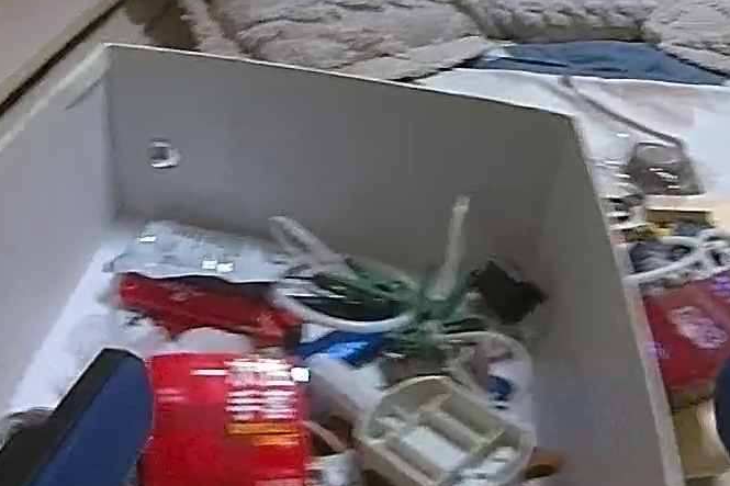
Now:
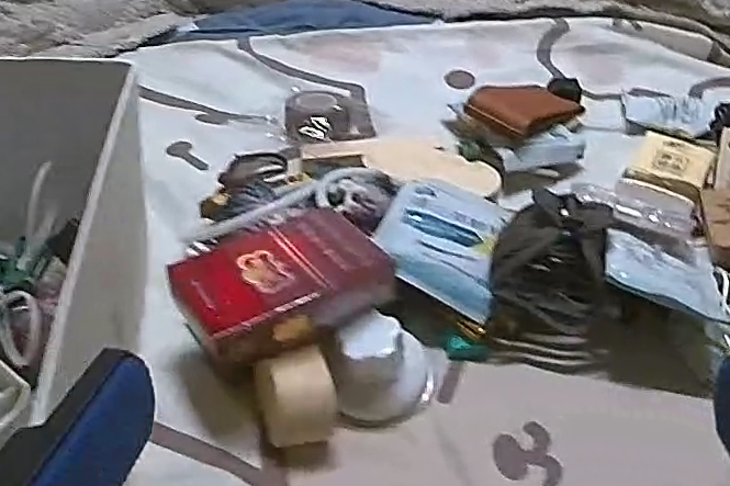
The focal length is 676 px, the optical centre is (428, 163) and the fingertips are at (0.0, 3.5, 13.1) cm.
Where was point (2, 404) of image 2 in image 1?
[486, 446]
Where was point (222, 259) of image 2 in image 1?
[656, 312]
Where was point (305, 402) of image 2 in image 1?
[716, 443]
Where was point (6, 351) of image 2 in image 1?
[465, 389]
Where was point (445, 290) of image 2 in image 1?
out of view
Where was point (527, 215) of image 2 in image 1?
out of view
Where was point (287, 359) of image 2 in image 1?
[704, 405]
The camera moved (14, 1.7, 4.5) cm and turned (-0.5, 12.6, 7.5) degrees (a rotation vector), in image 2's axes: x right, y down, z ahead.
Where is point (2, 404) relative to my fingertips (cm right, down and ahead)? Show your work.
In image 1: (486, 446)
Lens distortion: too large to triangulate
Depth: about 20.1 cm
Right of the camera: about -15.6 cm
Down from the camera: about 8.8 cm
From the fingertips = (right, down, depth) - fingertips = (-15.6, 8.8, 20.1) - (0.0, 3.5, 13.1) = (-15.6, 5.3, 7.0) cm
Between the fingers? no
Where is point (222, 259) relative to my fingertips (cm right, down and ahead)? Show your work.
In image 1: (656, 312)
Lens distortion: too large to triangulate
Depth: about 28.5 cm
Right of the camera: about -9.0 cm
Down from the camera: about 4.2 cm
From the fingertips = (right, down, depth) - fingertips = (-9.0, 4.2, 28.5) - (0.0, 3.5, 13.1) = (-9.0, 0.7, 15.4) cm
Between the fingers? no
